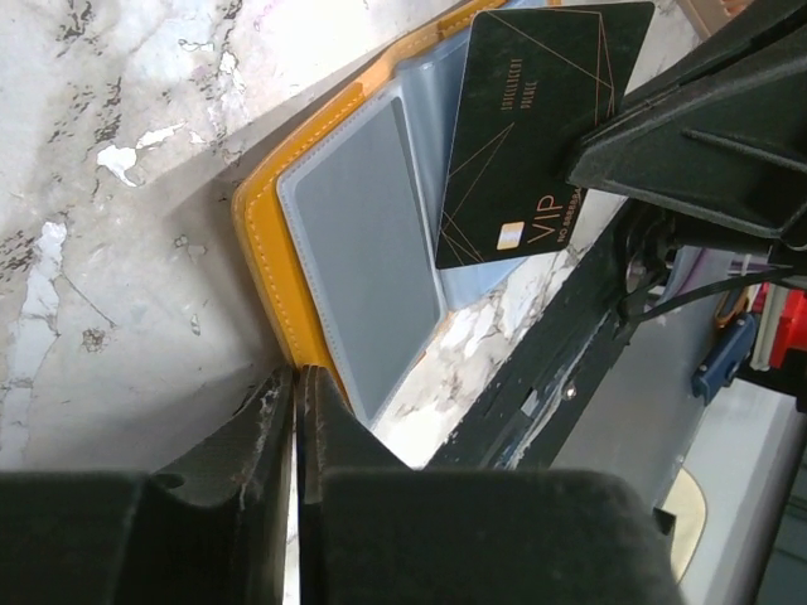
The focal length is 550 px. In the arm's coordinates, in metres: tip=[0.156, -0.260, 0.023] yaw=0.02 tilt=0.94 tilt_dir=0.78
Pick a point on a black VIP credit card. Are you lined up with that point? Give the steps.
Black VIP credit card: pixel (551, 56)
Going straight down, the gripper lands at: (272, 366)
Offset right in the image: about 0.071 m
Offset up in the image: about 0.087 m
Image right, in the arm's axes = (cos(yaw), sin(yaw)) = (cos(0.02), sin(0.02)) = (1.000, 0.020)
Image up, in the arm's axes = (-sin(yaw), cos(yaw)) = (-0.020, 1.000)
Move = offset right * image right + offset up * image up = 0.071 * (1.000, 0.020) + 0.087 * (-0.020, 1.000) = (0.069, 0.088) m
Goal = tip + move = (0.156, -0.260) + (0.069, 0.088) = (0.225, -0.172) m
Distance to move = sqrt(0.069^2 + 0.088^2) = 0.112 m
Lined up (within 0.02 m)? 0.112 >= 0.02, so no
